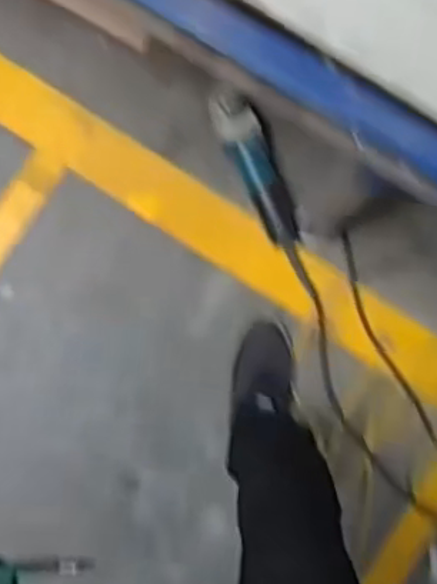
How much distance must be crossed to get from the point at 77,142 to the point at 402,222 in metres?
0.572

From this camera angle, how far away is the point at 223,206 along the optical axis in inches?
53.34

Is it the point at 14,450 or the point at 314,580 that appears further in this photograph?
the point at 14,450

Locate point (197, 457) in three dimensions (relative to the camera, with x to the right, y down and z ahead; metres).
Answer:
(-0.035, 0.273, 1.321)

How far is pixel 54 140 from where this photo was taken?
138.9cm

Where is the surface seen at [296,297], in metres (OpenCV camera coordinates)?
(0.128, 0.009, 1.337)

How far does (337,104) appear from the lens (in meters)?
0.824

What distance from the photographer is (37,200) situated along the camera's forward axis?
1345mm

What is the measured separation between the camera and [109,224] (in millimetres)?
1301

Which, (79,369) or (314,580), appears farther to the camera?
(79,369)

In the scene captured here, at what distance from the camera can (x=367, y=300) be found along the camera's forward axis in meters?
1.367

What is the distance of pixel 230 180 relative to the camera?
134.2 cm

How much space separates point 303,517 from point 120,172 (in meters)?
0.775

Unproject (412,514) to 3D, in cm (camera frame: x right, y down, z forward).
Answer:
(31.5, 36.4, 133.0)

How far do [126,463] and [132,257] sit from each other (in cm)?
34.1

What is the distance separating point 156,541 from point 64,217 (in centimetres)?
55.8

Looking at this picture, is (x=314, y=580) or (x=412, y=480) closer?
(x=314, y=580)

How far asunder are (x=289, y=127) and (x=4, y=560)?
0.851 m

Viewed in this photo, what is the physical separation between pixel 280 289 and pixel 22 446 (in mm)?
504

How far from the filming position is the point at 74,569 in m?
1.309

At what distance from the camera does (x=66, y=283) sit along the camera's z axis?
1.320 m
